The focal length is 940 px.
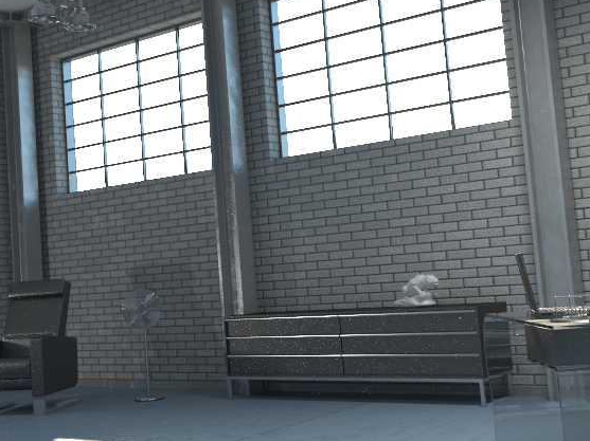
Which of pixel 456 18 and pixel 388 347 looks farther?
pixel 456 18

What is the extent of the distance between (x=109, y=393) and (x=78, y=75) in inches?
135

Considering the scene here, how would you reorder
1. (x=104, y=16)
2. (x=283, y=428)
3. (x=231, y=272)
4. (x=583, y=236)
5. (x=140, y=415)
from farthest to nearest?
(x=104, y=16) → (x=231, y=272) → (x=140, y=415) → (x=583, y=236) → (x=283, y=428)

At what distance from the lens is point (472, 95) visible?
7369 millimetres

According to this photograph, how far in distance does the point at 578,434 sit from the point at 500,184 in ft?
11.8

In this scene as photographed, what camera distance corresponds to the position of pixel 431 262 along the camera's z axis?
7344 mm

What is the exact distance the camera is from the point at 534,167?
6.66m

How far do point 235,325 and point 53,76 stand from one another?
3.85 meters

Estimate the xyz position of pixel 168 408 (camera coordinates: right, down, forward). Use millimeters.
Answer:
(-1000, 1491, 7438)

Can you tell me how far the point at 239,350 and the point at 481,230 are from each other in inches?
86.1

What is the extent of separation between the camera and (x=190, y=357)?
8736 mm

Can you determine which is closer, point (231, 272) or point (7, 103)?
point (231, 272)

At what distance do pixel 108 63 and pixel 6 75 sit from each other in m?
1.17

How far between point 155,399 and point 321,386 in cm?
142

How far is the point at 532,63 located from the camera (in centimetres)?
667

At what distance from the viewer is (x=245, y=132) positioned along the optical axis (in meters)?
8.38

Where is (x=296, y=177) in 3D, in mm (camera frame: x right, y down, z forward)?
(7, -374, 8069)

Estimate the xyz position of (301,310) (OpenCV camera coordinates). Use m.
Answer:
(0.05, 0.76, 7.99)

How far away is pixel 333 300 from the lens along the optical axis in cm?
785

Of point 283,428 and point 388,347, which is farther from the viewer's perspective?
point 388,347

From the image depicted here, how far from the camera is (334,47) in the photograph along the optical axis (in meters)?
8.09

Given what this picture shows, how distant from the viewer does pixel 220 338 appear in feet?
28.0

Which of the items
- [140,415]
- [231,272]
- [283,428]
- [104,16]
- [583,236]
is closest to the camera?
[283,428]
